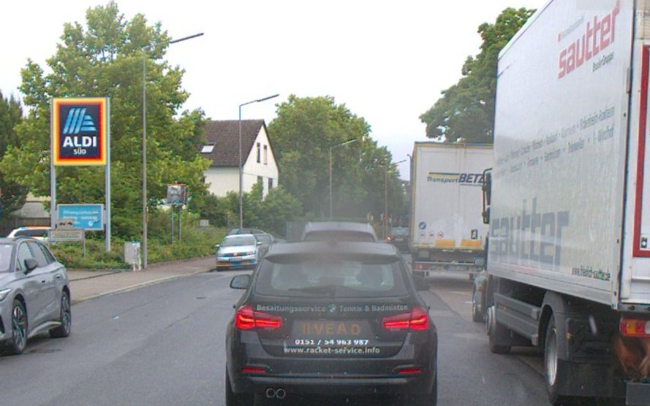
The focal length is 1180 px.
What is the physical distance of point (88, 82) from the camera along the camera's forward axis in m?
54.9

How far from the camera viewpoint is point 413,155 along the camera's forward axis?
32270 millimetres

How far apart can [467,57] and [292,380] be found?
199 ft

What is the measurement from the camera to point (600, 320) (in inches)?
407

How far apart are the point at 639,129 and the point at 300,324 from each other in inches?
114

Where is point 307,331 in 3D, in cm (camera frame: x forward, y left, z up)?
(876, 13, -91)

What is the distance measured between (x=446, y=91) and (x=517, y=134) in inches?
2024

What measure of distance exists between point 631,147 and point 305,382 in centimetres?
294

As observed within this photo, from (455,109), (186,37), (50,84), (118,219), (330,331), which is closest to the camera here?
(330,331)

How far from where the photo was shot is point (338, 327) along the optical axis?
29.8 feet

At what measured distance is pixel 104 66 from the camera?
55.4 m

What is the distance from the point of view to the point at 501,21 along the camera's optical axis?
66.1 meters

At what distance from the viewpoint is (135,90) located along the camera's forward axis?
56672 mm

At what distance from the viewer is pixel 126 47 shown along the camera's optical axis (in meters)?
56.0

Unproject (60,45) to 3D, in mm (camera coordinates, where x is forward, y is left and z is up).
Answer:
(55752, 12462, 7054)

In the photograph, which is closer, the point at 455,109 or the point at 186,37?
the point at 186,37

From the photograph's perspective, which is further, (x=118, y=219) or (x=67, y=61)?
(x=67, y=61)

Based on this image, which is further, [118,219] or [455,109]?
[455,109]

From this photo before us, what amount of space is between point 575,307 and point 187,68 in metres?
49.6

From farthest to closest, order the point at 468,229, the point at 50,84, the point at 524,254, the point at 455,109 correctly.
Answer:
the point at 455,109 → the point at 50,84 → the point at 468,229 → the point at 524,254

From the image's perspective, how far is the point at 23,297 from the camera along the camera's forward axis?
1595 cm

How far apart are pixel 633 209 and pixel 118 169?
46.4m

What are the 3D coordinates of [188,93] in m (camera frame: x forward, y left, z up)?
(57.19, 6.60, 5.04)
